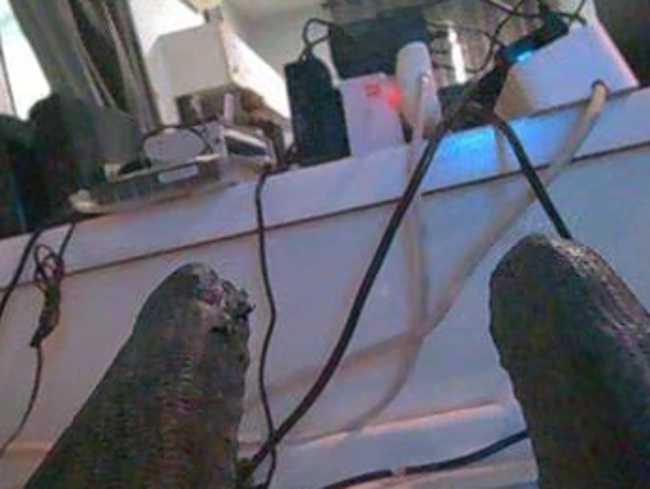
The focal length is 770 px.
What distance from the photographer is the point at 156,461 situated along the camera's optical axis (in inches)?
2.64

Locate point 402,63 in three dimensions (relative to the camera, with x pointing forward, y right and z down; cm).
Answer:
(54.1, 5.6, -12.9)

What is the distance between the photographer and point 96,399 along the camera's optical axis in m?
0.074

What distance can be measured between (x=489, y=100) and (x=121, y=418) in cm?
49.2

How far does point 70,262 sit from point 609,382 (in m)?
0.534

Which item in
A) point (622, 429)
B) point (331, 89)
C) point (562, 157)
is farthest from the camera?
point (331, 89)

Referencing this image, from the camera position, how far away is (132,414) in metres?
0.071

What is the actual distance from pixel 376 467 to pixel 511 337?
1.553 feet

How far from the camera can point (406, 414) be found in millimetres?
556

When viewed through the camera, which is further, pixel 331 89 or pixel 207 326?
pixel 331 89

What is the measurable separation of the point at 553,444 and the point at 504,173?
445 mm

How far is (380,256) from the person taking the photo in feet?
1.554

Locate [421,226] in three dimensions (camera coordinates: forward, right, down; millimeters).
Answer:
(525, 67, -12)

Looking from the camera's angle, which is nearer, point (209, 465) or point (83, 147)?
point (209, 465)

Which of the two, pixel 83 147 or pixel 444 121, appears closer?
pixel 444 121

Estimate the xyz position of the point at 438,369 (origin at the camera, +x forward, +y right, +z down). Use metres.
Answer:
(0.546, 0.082, 0.090)

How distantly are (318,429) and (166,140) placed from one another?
238mm

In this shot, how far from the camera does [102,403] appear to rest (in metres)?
0.073

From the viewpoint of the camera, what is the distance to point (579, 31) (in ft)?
1.587

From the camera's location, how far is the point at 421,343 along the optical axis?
543mm

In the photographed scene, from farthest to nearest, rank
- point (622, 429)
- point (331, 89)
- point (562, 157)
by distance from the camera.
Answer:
point (331, 89), point (562, 157), point (622, 429)

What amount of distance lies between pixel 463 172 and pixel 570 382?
44.5cm

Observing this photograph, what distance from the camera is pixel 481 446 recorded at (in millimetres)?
540
